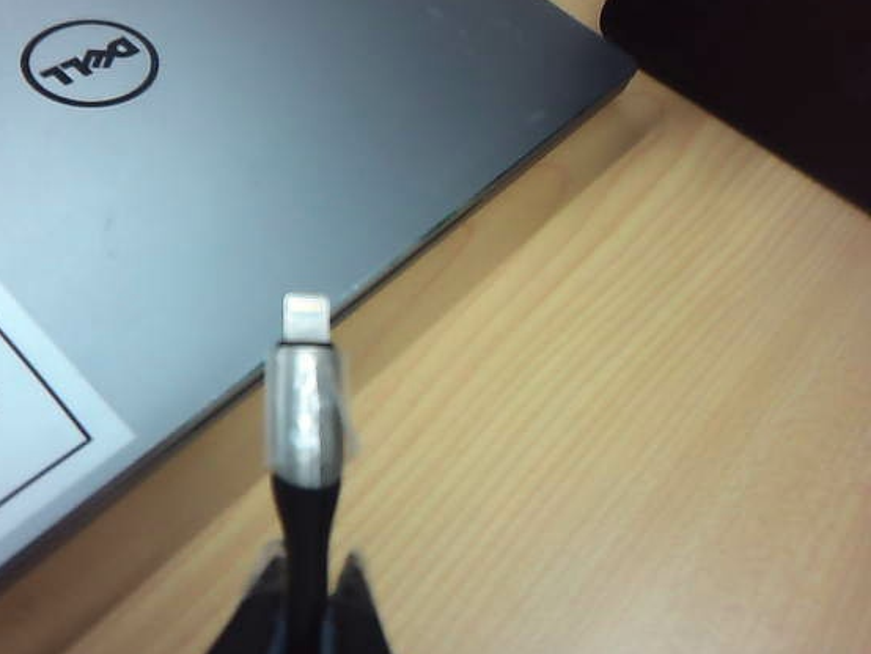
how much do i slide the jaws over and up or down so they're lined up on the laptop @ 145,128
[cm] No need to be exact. left: 6 / up: 2
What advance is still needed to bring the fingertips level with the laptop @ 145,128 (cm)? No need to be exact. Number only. 15
